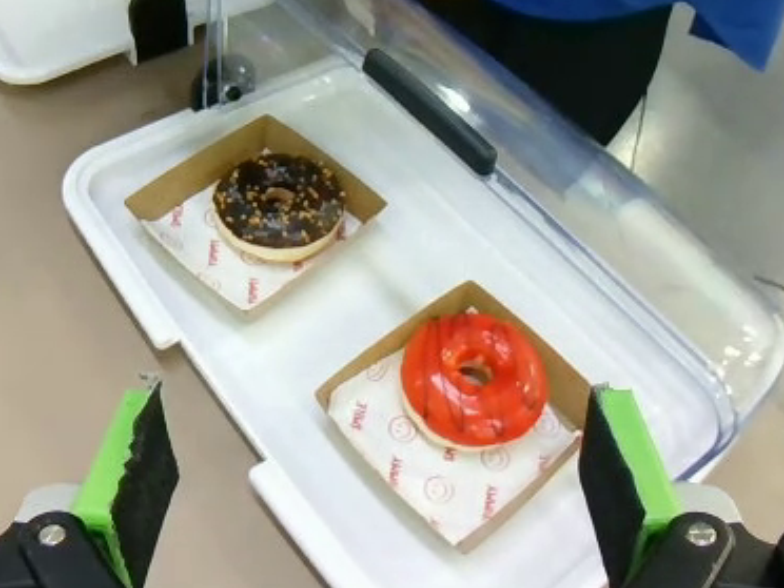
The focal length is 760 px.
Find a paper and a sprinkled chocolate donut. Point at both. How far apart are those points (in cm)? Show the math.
Paper: at (456, 490), depth ≈ 43.4 cm
Sprinkled chocolate donut: at (279, 201), depth ≈ 54.4 cm
Offset across the image ≈ 20.9 cm
Depth offset = 54.4 - 43.4 = 11.0 cm
Straight-line distance = sqrt(offset across the image^2 + depth offset^2) = sqrt(20.9^2 + 11.0^2) = 23.6 cm
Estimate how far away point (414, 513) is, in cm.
42.3
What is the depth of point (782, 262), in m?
1.88
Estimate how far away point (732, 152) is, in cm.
215.9
